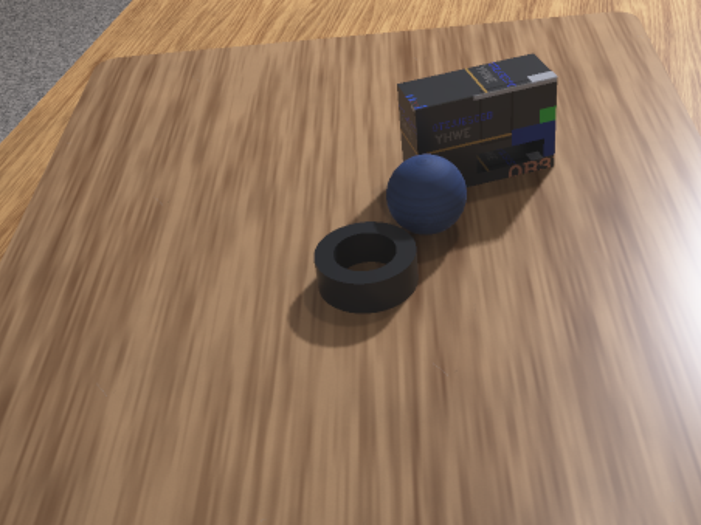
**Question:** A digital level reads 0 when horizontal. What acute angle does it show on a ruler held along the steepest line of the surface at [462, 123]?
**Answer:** about 90°

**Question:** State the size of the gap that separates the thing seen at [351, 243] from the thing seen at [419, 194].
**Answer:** about 0.7 cm

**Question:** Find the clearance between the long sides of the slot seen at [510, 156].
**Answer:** about 1.3 cm

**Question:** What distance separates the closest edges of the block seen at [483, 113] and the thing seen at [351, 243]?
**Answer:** about 5.2 cm

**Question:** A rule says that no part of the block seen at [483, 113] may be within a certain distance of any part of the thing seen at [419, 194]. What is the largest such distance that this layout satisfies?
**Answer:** about 0.7 cm

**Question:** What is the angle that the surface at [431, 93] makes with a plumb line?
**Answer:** about 90°

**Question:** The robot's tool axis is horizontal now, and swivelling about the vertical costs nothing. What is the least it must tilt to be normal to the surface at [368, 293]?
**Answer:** about 0°

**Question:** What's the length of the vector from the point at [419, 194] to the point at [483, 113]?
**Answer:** about 6.9 cm

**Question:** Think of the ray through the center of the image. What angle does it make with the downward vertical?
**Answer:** about 53°

